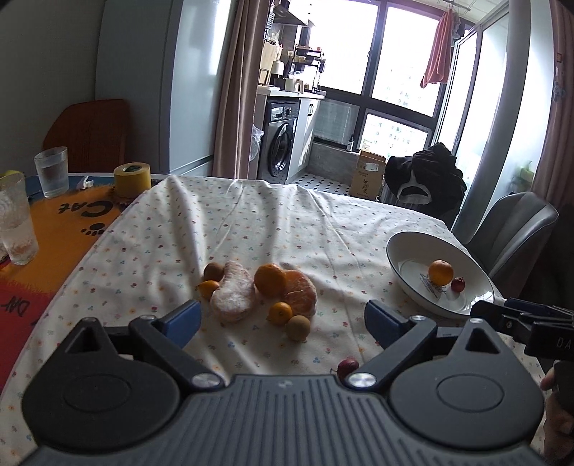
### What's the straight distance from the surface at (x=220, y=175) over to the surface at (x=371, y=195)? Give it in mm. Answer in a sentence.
distance from the surface at (x=220, y=175) to the surface at (x=371, y=195) is roughly 1698 millimetres

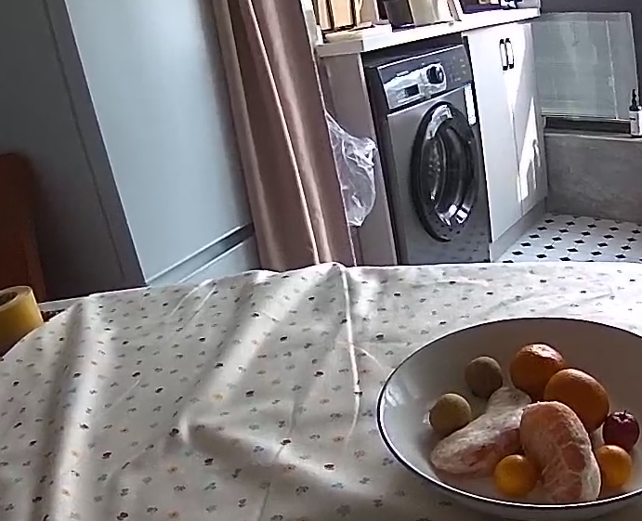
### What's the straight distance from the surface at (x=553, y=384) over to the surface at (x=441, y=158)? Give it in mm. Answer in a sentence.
distance from the surface at (x=553, y=384) to the surface at (x=441, y=158) is roughly 1757 millimetres

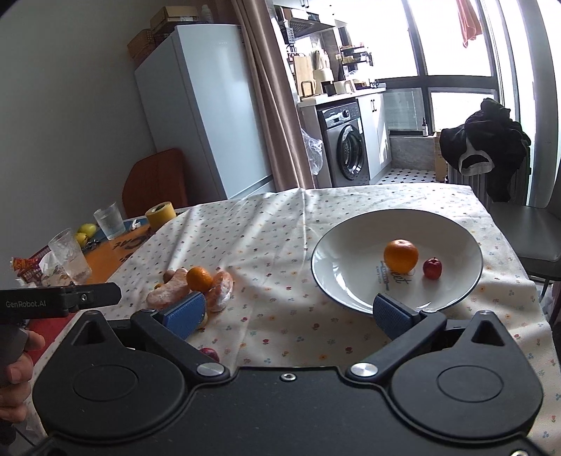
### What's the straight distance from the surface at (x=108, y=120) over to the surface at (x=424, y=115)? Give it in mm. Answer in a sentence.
distance from the surface at (x=108, y=120) to the surface at (x=424, y=115) is roughly 2756 millimetres

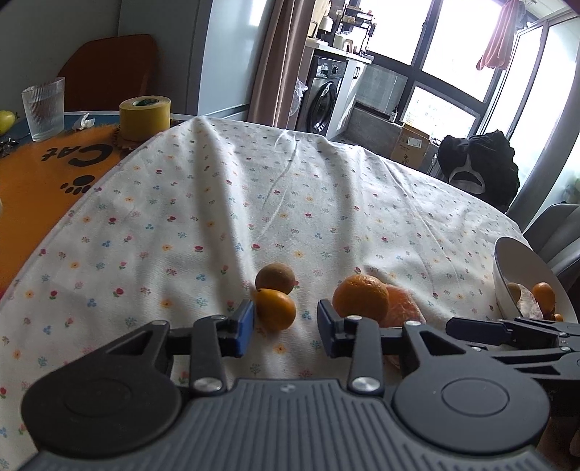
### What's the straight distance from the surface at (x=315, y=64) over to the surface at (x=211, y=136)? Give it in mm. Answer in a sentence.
distance from the surface at (x=315, y=64) to the surface at (x=211, y=136) is roughly 1323 millimetres

